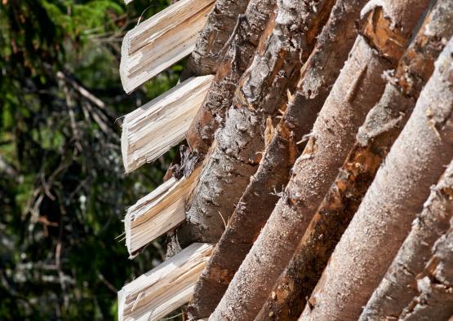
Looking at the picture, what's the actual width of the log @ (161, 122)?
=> approx. 0.08 m
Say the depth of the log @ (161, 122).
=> approx. 1.82 m
